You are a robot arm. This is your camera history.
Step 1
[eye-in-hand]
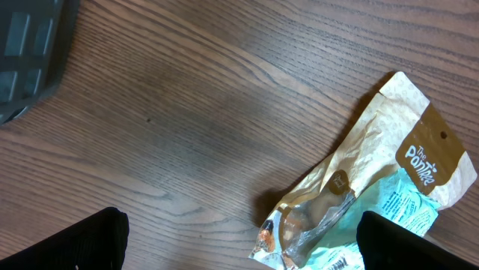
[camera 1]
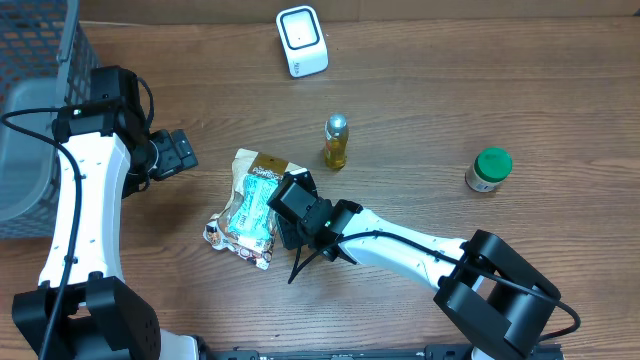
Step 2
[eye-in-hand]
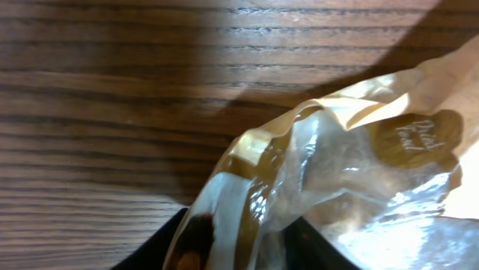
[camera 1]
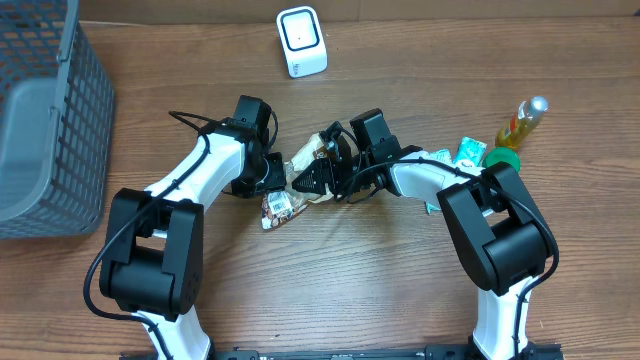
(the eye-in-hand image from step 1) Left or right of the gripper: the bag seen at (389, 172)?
right
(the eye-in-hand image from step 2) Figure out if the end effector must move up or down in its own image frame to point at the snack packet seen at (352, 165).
up
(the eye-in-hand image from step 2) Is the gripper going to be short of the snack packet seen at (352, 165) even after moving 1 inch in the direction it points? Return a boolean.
false
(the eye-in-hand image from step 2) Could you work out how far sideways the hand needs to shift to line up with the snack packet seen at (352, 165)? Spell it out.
right: two inches
